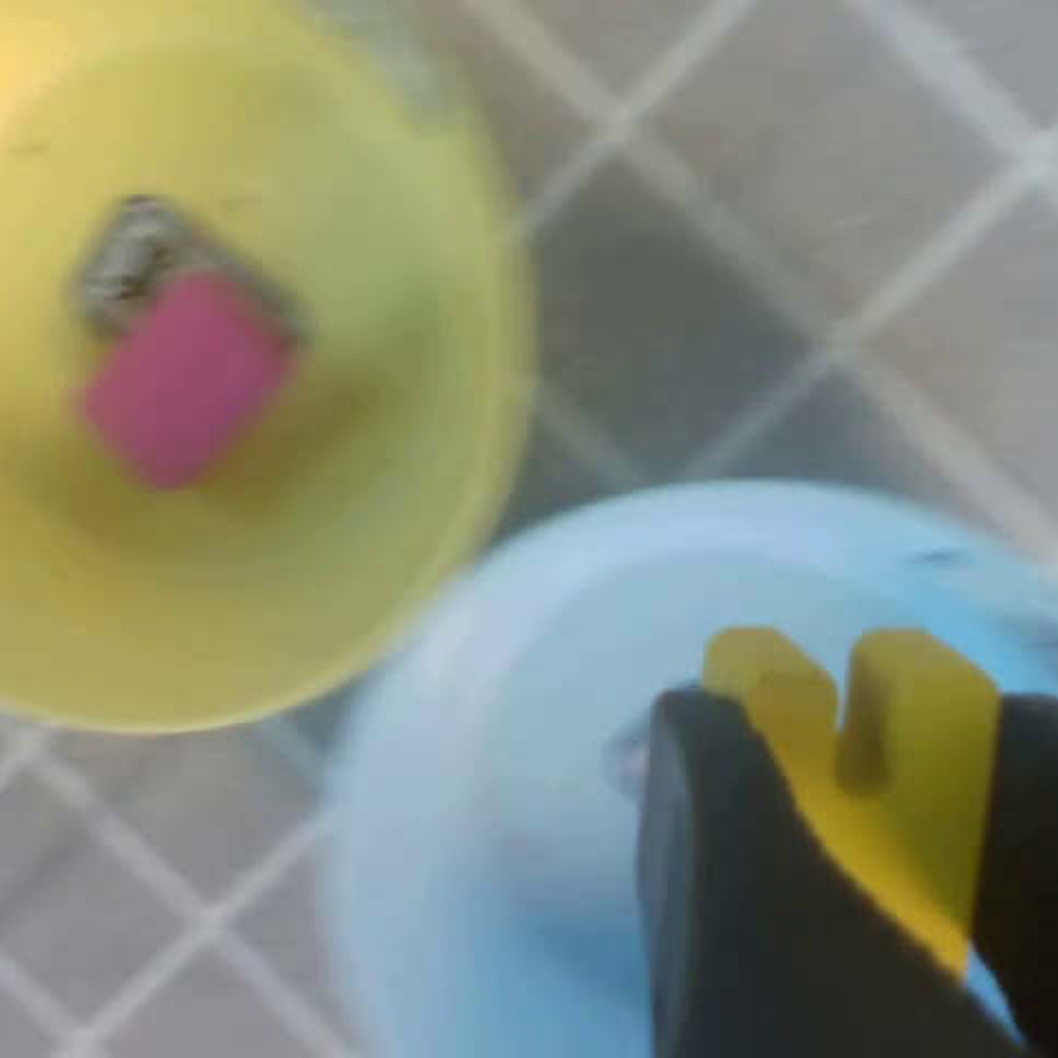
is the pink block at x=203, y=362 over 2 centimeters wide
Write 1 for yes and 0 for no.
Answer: 1
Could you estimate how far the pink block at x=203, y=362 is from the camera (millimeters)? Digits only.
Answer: 214
